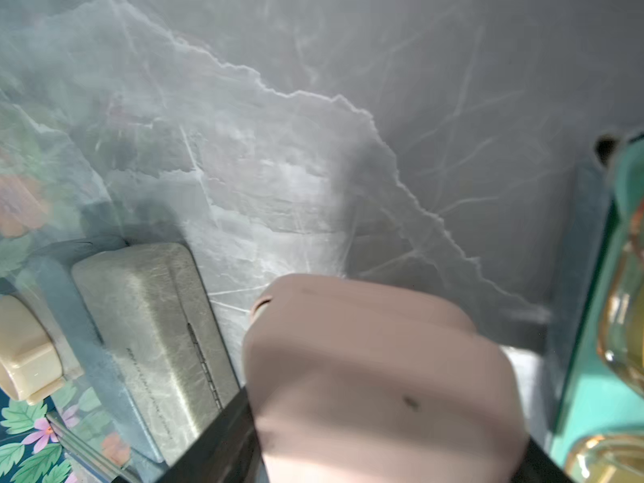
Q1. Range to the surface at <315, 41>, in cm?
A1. 9.7 centimetres

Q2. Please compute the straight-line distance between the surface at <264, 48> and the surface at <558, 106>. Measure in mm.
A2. 103 millimetres

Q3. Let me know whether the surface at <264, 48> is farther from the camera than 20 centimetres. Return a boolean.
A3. False

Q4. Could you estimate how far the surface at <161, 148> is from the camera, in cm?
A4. 15.7 centimetres

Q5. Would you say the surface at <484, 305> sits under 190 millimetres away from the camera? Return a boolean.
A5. True

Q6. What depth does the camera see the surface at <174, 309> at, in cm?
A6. 15.9 centimetres

